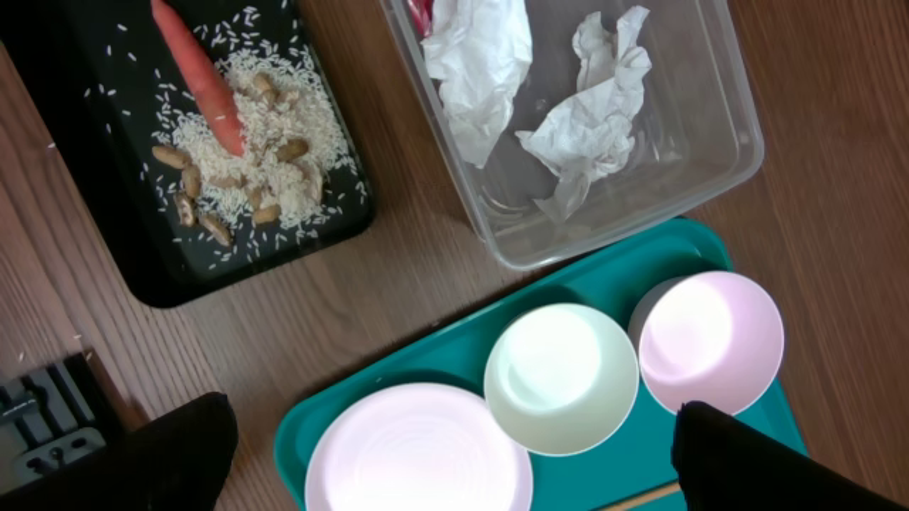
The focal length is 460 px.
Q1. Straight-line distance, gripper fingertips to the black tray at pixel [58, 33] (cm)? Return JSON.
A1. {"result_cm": 41.6}

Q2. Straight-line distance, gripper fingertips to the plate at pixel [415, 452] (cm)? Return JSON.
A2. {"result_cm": 32.6}

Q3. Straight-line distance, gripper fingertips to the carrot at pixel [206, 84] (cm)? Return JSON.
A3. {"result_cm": 32.3}

